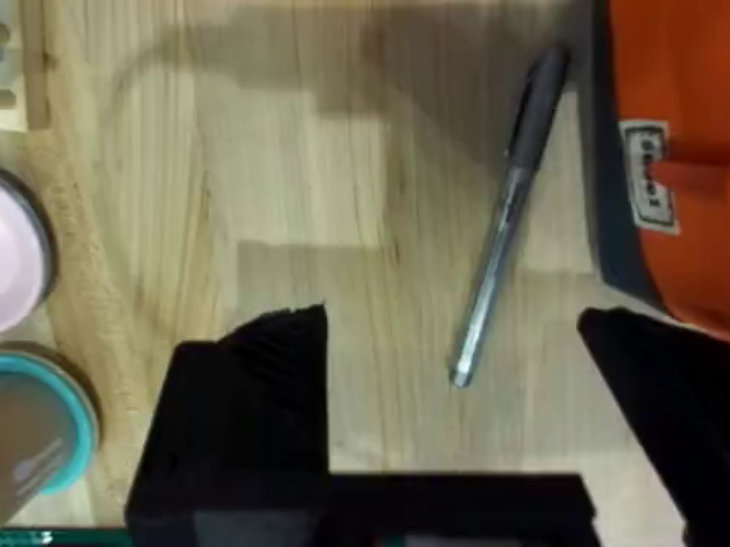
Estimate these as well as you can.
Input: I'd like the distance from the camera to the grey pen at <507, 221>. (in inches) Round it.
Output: 9
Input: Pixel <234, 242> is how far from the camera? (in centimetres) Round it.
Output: 25
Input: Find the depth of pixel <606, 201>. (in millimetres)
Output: 219
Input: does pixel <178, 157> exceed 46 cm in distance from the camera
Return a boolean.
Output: false
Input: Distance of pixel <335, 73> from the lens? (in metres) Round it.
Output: 0.22
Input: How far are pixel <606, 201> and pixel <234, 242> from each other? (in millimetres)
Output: 154
